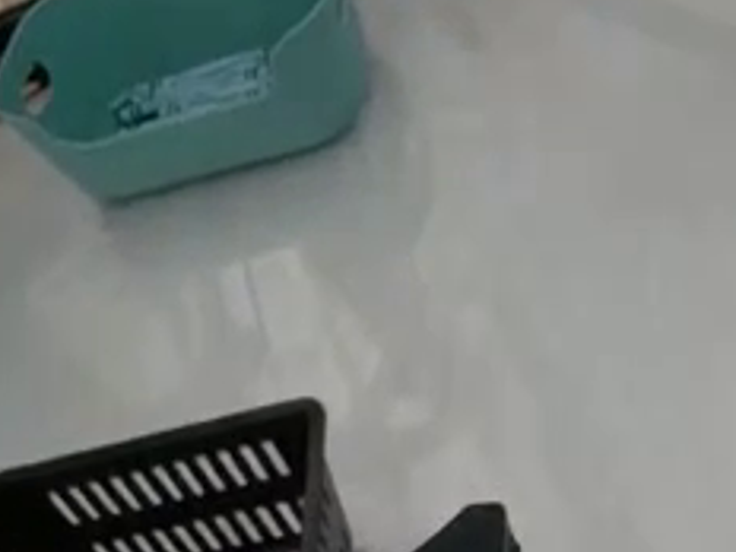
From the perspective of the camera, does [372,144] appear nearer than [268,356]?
No

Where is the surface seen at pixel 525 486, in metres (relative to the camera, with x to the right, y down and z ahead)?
(0.049, 0.066, 0.313)

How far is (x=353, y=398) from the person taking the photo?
0.37m

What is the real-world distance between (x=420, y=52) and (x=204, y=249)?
5.75 inches

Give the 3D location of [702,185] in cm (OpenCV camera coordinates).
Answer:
(12.6, -3.4, 37.7)

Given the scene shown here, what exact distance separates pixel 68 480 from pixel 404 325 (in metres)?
0.13

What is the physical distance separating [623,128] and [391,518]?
0.19 m

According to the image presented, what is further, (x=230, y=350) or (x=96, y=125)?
(x=96, y=125)

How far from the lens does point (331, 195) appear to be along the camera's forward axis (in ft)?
1.51

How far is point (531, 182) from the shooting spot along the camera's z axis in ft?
1.37

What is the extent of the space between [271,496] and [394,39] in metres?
0.29

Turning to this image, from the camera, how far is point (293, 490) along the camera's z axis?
0.31m

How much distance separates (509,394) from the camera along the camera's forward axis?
1.123ft

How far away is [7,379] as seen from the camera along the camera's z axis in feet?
1.49

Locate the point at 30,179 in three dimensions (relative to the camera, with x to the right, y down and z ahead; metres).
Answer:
(-0.168, -0.047, 0.566)

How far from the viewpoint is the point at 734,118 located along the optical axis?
39.7 centimetres

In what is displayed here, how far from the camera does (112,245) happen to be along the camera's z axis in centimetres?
49.4

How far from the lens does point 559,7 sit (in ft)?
1.65

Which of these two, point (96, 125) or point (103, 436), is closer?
point (103, 436)

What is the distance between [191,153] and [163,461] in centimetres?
20.3

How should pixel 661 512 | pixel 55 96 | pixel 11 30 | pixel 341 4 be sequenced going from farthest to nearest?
pixel 11 30
pixel 55 96
pixel 341 4
pixel 661 512

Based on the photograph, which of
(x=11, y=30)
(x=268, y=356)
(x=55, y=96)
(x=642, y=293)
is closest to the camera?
(x=642, y=293)

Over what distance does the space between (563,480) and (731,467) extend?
5.2 cm
